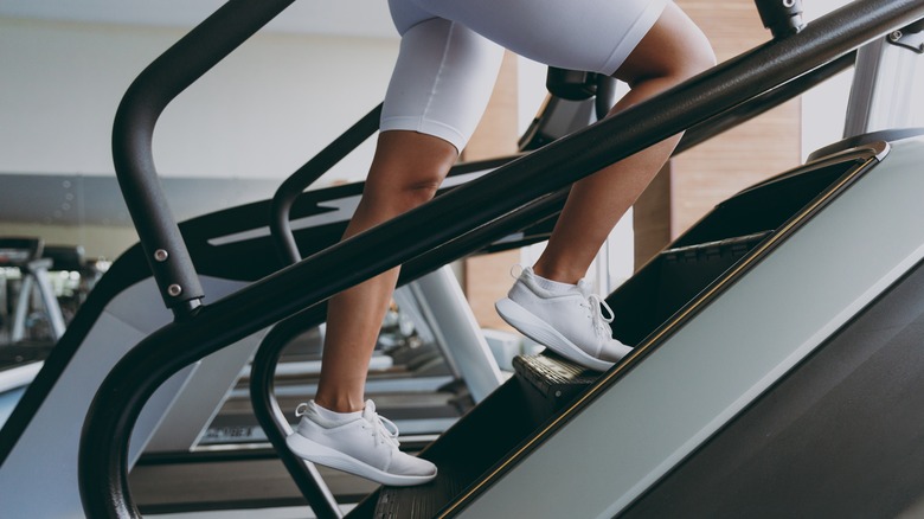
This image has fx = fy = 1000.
By what amount is the curved handrail @ (x=511, y=223) deeper than the shoe sole @ (x=350, y=462)? Give it in metres. Roughly is fine.
0.4

Say the depth of the white sneaker @ (x=358, y=446). Give it in metres. Roughly is fine.
1.6

Please tell me the depth of the black handrail @ (x=313, y=175) as seen from the camera. Give it in metres. Roughly is fine.
2.2

What's the as-the-crow-flies distance from the curved handrail @ (x=511, y=223) to the shoe sole @ (x=350, y=462)? Give it in metres. Roughly is fine.
0.6

Report the depth value at point (x=864, y=412). Give it in metres. Roughly is fine.
1.4

